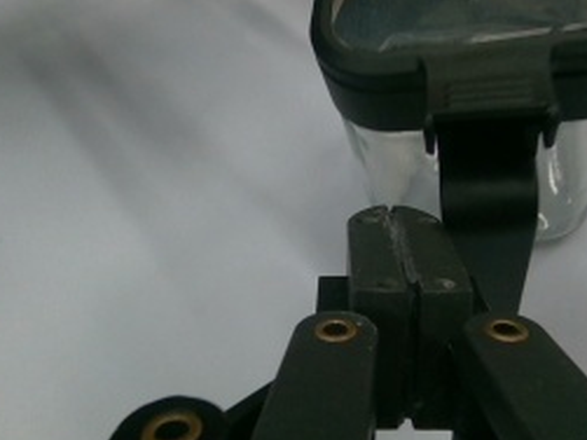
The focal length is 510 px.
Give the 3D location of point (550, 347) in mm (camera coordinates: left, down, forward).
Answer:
(-35, 17, 65)

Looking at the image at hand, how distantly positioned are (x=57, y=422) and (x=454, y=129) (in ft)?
0.554

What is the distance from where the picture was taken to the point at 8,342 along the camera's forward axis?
0.211m

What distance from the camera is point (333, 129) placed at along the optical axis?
211 mm

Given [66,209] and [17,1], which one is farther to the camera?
[17,1]

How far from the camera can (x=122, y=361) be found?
0.190 metres

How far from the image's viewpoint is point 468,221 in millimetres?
89

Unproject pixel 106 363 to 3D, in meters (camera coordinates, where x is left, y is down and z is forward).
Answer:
(0.067, 0.052, 0.191)

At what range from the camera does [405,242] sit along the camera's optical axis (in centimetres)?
9.2

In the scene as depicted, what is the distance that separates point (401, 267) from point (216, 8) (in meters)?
0.232

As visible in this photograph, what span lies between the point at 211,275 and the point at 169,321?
22 mm

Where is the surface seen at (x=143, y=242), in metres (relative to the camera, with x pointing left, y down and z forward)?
(0.060, 0.009, 0.213)

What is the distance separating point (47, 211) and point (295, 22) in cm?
14.5

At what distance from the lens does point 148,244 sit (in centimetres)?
21.2

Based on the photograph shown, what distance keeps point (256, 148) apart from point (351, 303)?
0.147 metres

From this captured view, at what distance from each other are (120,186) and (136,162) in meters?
0.013

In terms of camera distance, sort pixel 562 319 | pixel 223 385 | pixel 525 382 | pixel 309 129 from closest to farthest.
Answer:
pixel 525 382 → pixel 562 319 → pixel 223 385 → pixel 309 129

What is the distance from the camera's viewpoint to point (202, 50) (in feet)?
0.857

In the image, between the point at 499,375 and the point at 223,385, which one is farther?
the point at 223,385

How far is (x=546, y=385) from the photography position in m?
0.057

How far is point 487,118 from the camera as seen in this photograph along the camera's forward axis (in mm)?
99

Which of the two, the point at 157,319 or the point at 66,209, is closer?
the point at 157,319

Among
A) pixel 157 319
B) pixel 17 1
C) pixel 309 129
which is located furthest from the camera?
pixel 17 1
